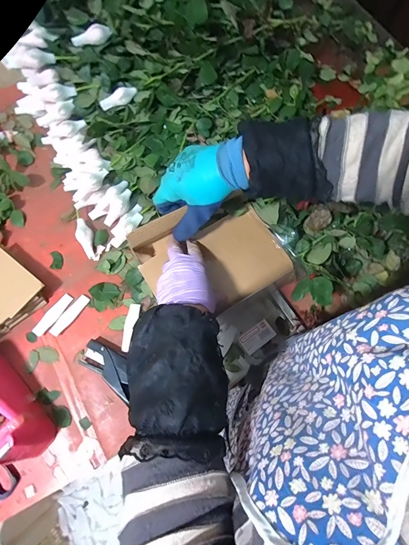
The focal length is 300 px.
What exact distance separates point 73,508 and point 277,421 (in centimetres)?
116.1

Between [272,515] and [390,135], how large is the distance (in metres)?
0.340

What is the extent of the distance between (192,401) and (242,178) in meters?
0.252

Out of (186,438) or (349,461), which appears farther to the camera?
(186,438)

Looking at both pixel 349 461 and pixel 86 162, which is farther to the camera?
pixel 86 162

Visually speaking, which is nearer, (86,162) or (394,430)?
(394,430)

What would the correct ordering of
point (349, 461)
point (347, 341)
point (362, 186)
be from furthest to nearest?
point (362, 186), point (347, 341), point (349, 461)

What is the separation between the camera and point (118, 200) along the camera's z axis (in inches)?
23.21

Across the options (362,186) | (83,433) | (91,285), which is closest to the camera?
(362,186)

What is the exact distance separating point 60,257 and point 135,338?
38.5cm

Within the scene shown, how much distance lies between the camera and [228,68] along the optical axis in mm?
659

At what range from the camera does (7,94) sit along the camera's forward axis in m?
0.732

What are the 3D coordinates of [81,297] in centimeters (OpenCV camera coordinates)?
(-24.1, 4.8, 58.1)

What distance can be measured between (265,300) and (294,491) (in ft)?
1.386

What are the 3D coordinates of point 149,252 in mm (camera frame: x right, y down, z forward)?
(-89, -32, 481)

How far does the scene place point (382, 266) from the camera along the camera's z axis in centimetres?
60.8

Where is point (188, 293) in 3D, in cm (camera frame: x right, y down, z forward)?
(-1.9, 2.5, 35.1)

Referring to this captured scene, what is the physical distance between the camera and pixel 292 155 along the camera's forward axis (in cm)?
32.1

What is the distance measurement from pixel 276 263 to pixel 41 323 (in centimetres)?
44.8

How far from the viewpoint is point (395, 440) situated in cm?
16.7

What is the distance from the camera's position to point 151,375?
28.8 centimetres

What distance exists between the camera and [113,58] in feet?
2.020

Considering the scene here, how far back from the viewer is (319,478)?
7.40 inches
